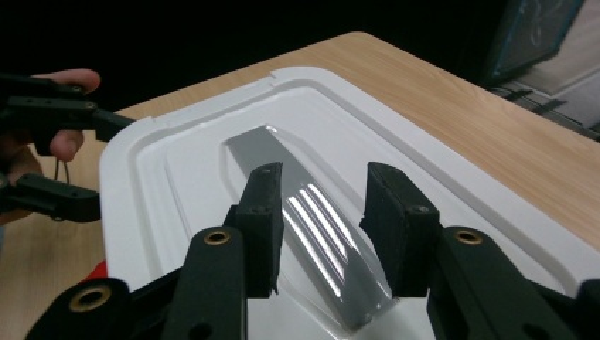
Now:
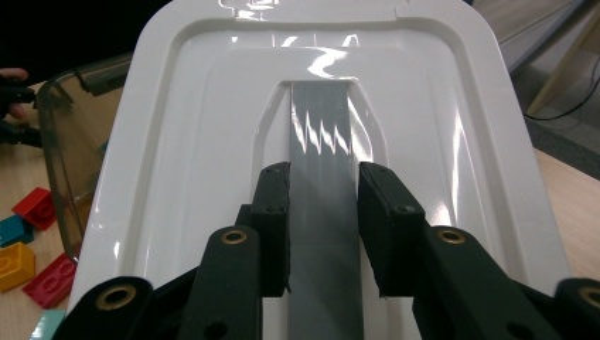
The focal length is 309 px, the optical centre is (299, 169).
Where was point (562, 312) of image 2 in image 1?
on the gripper
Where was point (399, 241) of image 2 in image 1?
on the gripper
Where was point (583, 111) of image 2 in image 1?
out of view
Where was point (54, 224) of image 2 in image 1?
hidden
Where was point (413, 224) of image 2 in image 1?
on the gripper
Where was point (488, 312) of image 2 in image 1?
on the gripper
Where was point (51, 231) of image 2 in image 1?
hidden
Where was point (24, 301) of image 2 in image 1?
out of view
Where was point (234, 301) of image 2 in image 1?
on the gripper
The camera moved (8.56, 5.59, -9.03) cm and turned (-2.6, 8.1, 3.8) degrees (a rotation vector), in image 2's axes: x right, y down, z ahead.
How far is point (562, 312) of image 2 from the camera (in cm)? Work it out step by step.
Same point in image 1: it moves with the camera, so can't triangulate
Depth by eye ≈ 5.6 cm
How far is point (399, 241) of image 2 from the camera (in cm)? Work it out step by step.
Same point in image 1: it moves with the camera, so can't triangulate
Depth by eye ≈ 7.2 cm
